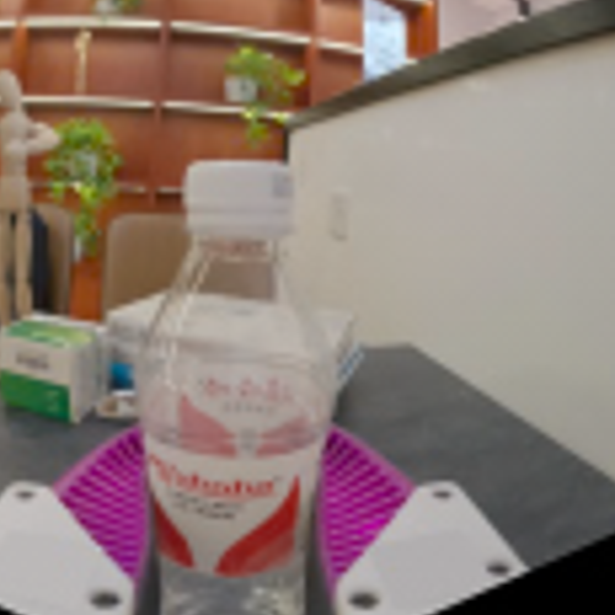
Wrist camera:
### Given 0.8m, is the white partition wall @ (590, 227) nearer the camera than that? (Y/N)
Y.

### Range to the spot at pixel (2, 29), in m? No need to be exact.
I'd estimate 1.7m.

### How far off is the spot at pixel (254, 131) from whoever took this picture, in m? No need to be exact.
Somewhere near 2.2m.

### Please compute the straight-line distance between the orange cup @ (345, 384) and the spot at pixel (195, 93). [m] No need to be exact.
I don't see an orange cup.

